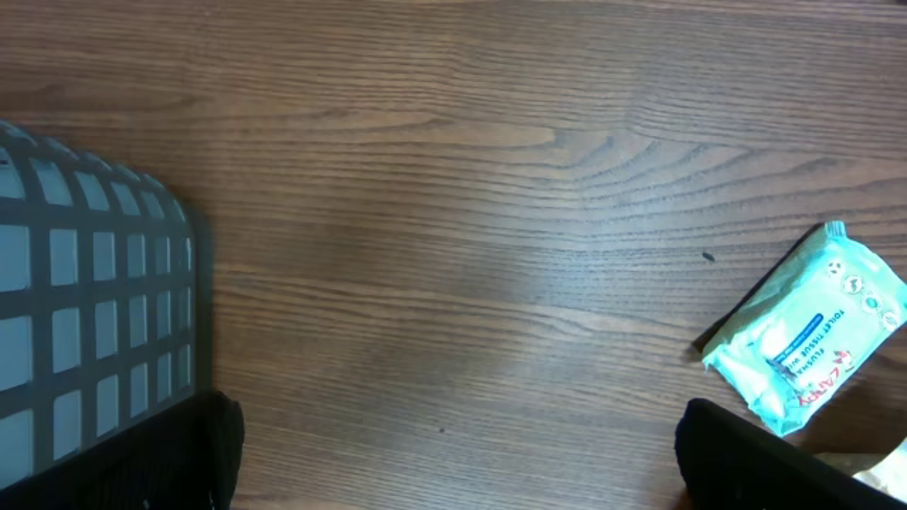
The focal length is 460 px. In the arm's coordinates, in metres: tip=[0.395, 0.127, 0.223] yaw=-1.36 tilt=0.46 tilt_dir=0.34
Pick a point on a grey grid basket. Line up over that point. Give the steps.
Grey grid basket: at (99, 264)
Going straight down, the gripper lands at: (475, 305)
Offset right in the image: about -0.174 m
Offset up in the image: about 0.029 m
Image right, in the arm's axes = (cos(yaw), sin(yaw)) = (cos(-1.36), sin(-1.36)) = (0.209, -0.978)
Image up, in the arm's axes = (-sin(yaw), cos(yaw)) = (0.978, 0.209)
Move = offset right * image right + offset up * image up = -0.174 * (0.209, -0.978) + 0.029 * (0.978, 0.209) = (-0.008, 0.176) m
New position = tip + move = (0.395, 0.127) + (-0.008, 0.176) = (0.387, 0.303) m
Distance to move = sqrt((-0.008)^2 + 0.176^2) = 0.176 m
Already lined up (within 0.02 m)? 0.176 >= 0.02, so no
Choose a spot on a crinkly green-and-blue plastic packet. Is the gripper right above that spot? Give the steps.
Crinkly green-and-blue plastic packet: at (804, 332)
Going straight down, the gripper lands at: (475, 305)
Offset right in the image: about 0.203 m
Offset up in the image: about -0.011 m
Image right, in the arm's axes = (cos(yaw), sin(yaw)) = (cos(-1.36), sin(-1.36)) = (0.209, -0.978)
Image up, in the arm's axes = (-sin(yaw), cos(yaw)) = (0.978, 0.209)
Move = offset right * image right + offset up * image up = 0.203 * (0.209, -0.978) + (-0.011) * (0.978, 0.209) = (0.032, -0.201) m
New position = tip + move = (0.395, 0.127) + (0.032, -0.201) = (0.427, -0.074) m
Distance to move = sqrt(0.032^2 + (-0.201)^2) = 0.204 m
Lined up (within 0.02 m)? 0.204 >= 0.02, so no
